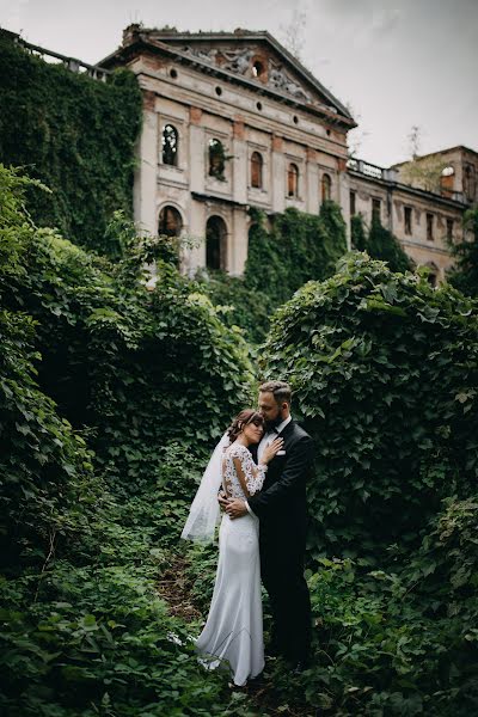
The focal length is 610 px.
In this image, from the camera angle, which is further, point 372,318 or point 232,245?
point 232,245

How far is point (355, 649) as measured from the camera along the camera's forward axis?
15.5 feet

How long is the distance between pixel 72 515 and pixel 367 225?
1141 inches

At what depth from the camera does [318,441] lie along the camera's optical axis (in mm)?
6457

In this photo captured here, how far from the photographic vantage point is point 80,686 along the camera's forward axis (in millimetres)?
3836

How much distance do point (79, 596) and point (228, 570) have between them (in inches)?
50.5

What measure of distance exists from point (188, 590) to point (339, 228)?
25079 millimetres

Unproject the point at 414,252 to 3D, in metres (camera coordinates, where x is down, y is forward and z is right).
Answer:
(-6.17, 35.56, 10.22)

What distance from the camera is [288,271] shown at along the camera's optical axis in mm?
26953

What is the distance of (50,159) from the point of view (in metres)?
19.6

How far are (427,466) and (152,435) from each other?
4.76 meters

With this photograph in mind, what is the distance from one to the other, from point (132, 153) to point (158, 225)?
2716 millimetres

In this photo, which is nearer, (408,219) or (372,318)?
(372,318)

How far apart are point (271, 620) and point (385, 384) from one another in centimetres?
261

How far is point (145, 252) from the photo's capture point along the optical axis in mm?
11078

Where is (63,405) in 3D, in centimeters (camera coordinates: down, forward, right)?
(72, 927, -267)

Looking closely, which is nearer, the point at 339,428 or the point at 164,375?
the point at 339,428

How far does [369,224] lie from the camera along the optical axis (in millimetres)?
32812

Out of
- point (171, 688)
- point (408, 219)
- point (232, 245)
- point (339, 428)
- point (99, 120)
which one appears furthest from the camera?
point (408, 219)

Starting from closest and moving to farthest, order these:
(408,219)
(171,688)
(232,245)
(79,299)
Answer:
1. (171,688)
2. (79,299)
3. (232,245)
4. (408,219)

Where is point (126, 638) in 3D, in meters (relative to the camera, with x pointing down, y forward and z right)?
(2.05, 4.45, -0.82)

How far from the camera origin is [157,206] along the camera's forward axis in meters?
22.9

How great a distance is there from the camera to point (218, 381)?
401 inches
